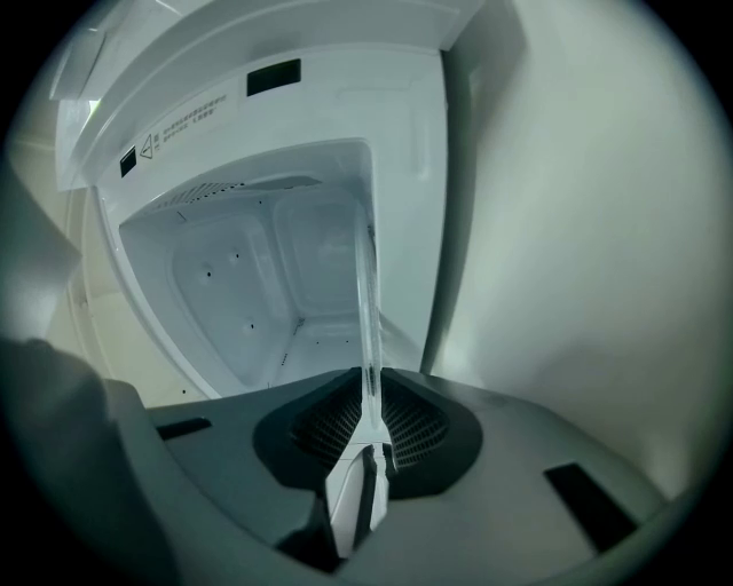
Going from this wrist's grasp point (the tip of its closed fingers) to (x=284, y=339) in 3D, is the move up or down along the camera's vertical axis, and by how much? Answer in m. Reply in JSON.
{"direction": "down", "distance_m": 0.050}

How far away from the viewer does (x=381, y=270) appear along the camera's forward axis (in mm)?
77

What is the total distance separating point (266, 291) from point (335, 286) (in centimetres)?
14.0

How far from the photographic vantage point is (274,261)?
309 millimetres

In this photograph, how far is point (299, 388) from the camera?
0.074 m

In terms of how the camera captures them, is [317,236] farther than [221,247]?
Yes

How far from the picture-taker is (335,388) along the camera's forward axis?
0.260 feet

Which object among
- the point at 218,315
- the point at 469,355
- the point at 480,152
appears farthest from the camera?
the point at 218,315

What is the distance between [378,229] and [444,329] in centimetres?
9.0

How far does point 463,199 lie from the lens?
0.262 feet

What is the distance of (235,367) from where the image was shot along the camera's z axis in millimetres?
177

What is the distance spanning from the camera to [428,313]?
0.091m

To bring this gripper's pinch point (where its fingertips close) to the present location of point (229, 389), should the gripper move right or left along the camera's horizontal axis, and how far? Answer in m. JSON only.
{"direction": "left", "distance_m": 0.158}

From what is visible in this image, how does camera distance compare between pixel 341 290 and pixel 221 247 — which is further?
pixel 341 290

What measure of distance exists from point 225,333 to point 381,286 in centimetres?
22.3

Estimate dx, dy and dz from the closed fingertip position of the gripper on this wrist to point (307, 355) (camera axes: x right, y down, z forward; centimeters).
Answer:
(-11.6, 8.1, 21.7)

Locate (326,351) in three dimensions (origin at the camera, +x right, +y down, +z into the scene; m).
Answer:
(-0.086, 0.129, 0.336)

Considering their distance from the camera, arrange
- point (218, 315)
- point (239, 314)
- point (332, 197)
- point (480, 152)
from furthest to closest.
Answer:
point (332, 197), point (239, 314), point (218, 315), point (480, 152)

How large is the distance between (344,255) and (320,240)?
5.5cm

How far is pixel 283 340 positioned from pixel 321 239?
0.703ft

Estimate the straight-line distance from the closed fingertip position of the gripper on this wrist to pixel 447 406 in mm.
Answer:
60

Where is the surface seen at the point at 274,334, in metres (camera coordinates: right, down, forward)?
(-0.181, 0.088, 0.301)

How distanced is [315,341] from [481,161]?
384 mm

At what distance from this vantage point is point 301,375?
0.278m

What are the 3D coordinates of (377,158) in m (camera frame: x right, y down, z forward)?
(0.003, -0.048, 0.055)

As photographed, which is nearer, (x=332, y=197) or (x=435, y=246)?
(x=435, y=246)

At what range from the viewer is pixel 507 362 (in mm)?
62
